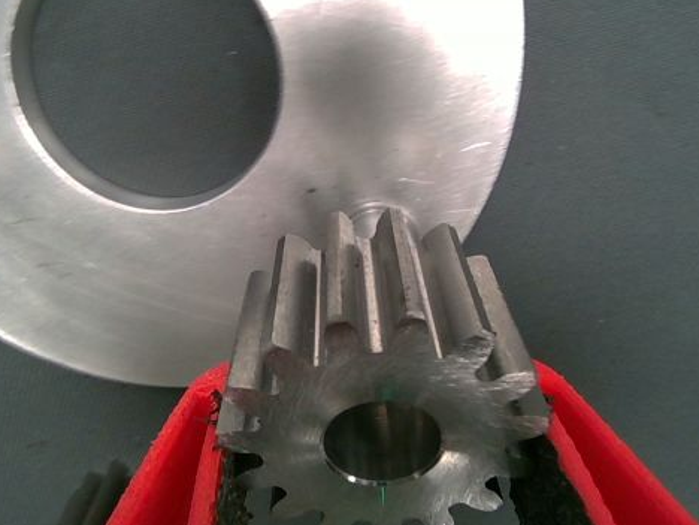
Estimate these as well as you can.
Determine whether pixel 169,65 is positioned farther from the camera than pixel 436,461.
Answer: Yes
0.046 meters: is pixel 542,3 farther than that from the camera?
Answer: Yes
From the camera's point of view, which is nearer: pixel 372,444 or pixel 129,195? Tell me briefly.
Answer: The closer one is pixel 372,444.
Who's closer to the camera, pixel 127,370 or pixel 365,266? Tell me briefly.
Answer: pixel 365,266
